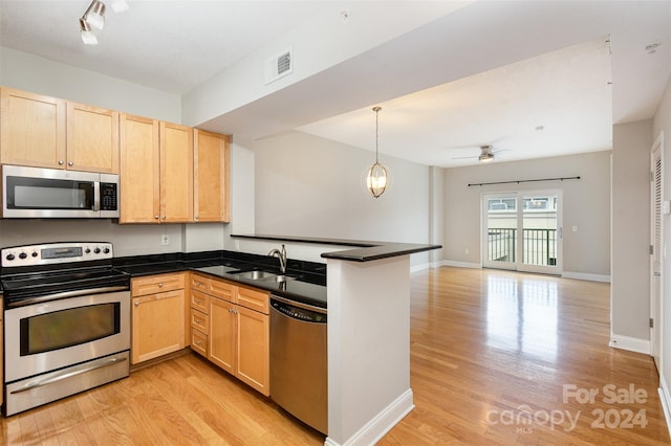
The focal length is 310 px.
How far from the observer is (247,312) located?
8.00ft

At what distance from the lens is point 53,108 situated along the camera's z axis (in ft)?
8.45

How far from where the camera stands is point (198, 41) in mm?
2504

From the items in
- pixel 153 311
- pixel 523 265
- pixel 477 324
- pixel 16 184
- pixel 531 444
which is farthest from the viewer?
pixel 523 265

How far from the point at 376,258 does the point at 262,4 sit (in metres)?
1.81

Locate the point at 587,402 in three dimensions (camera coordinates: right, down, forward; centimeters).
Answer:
(194, 138, 240)

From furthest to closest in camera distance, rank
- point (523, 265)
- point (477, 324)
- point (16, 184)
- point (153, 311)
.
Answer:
point (523, 265) > point (477, 324) > point (153, 311) > point (16, 184)

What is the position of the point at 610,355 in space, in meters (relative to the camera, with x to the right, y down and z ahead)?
(2.80, 1.35, 3.18)

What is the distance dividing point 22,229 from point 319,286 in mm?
2596

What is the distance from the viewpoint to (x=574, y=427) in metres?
2.12

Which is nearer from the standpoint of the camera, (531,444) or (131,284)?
(531,444)

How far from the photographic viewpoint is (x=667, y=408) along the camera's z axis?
222 centimetres

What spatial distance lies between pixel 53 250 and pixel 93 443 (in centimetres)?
168

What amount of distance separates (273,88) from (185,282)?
2.05 m

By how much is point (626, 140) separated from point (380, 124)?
9.34 feet

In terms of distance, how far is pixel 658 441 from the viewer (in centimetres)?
199

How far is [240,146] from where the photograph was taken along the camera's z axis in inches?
150

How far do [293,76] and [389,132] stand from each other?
10.3 ft

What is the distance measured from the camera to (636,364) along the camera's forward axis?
299 centimetres

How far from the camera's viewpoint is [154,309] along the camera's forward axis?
2.92 m

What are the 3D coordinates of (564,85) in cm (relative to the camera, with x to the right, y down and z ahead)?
(244, -147, 333)

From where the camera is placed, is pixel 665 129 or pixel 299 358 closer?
pixel 299 358

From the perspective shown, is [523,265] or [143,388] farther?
[523,265]
